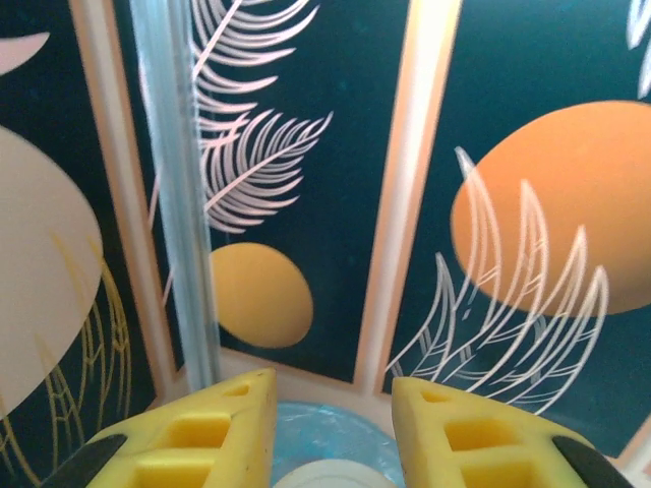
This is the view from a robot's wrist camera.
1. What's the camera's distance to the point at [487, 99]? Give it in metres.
Roughly 0.360 m.
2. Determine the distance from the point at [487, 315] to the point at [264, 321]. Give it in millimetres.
Roughly 299 mm.
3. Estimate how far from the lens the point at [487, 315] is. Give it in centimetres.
The camera is 46.7 cm from the point at [487, 315].
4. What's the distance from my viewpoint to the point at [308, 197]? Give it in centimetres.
46.1 cm, roughly.
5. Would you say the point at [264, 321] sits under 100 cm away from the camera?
yes
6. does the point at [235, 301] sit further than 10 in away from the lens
yes
